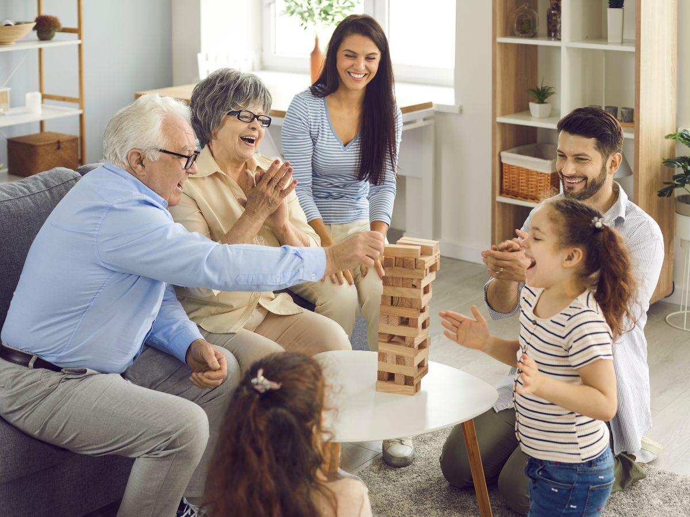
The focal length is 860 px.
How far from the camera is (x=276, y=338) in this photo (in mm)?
2334

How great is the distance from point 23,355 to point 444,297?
7.24 ft

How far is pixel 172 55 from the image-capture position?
526 centimetres

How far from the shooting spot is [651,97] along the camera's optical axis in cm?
329

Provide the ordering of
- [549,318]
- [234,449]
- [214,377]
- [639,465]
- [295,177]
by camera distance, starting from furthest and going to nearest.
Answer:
1. [295,177]
2. [639,465]
3. [214,377]
4. [549,318]
5. [234,449]

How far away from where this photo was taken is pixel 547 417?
170 cm

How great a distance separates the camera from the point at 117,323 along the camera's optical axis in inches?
73.8

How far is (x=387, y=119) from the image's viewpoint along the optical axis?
2.86m

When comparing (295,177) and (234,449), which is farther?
(295,177)

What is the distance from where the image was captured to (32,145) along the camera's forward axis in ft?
14.2

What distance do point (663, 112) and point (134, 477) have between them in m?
2.53

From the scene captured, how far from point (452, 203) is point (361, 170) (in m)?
1.52

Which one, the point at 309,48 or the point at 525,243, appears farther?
the point at 309,48

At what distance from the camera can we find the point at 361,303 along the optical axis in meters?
2.64

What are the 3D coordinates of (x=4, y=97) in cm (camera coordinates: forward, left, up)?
(422, 167, 79)

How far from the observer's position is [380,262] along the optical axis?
2621 millimetres

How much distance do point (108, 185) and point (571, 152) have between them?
3.67 feet

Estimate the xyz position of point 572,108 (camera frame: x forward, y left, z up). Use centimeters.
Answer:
(362, -96, 63)

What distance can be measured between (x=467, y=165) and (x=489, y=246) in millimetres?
403

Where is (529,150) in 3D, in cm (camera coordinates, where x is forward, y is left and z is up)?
(388, -83, 49)

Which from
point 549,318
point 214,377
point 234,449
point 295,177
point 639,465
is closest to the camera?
point 234,449

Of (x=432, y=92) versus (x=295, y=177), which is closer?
(x=295, y=177)

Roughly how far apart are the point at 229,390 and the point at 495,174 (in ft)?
6.85
